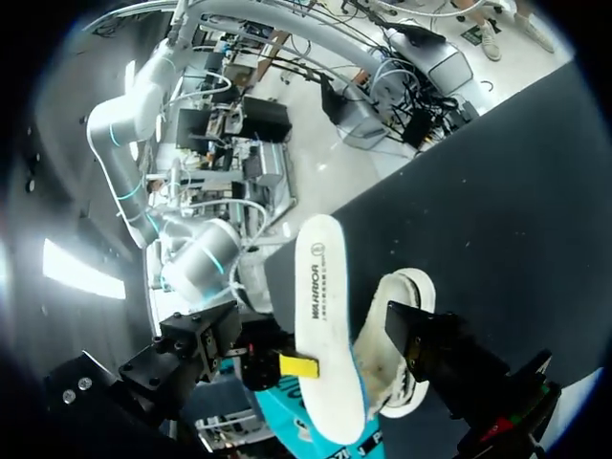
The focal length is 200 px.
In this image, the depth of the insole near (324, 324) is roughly 16.7 centimetres.
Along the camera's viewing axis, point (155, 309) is 349.0 centimetres out.
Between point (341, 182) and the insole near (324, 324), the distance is 133.9 centimetres.
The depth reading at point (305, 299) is 18.9 centimetres.
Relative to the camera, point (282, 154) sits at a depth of 201.9 centimetres.
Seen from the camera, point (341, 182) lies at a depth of 140.8 centimetres.
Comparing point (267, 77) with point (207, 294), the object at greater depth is point (267, 77).
